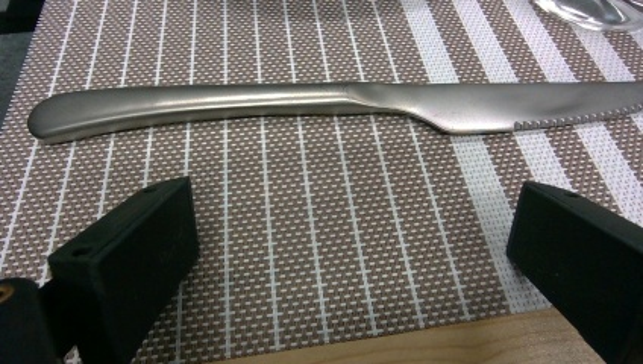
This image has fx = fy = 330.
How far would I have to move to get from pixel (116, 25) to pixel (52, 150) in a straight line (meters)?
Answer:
about 0.060 m
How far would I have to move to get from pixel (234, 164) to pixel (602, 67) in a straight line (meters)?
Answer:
about 0.145 m
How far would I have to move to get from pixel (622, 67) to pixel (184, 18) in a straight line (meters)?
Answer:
about 0.177 m
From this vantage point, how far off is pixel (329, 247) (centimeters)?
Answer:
about 9.6 cm
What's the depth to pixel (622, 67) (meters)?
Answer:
about 0.128 m
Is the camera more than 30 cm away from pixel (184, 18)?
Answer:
no
